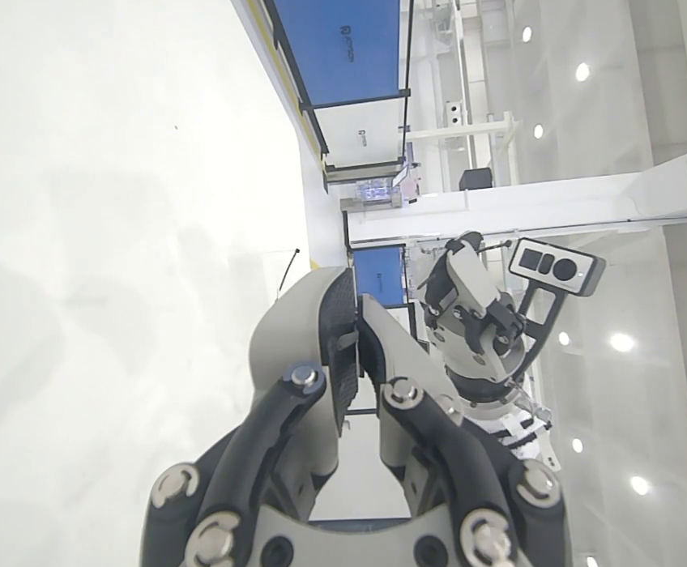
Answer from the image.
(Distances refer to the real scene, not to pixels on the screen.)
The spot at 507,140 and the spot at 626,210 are 6.1 feet apart.
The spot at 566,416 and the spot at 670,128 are 8.9 feet apart.
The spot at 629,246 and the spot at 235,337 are 10.7 feet apart.
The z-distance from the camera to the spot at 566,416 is 12.2 feet.
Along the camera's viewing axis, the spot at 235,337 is 1.3 feet out.
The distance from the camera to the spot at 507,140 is 13.0 feet.
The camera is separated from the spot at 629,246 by 9.0 feet.
